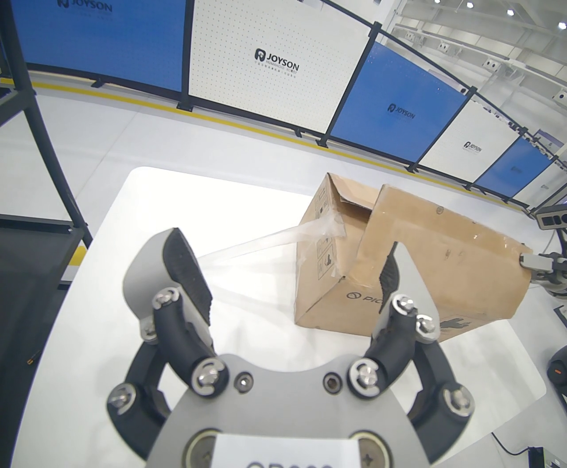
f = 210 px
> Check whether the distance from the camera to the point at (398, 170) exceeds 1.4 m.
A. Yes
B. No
A.
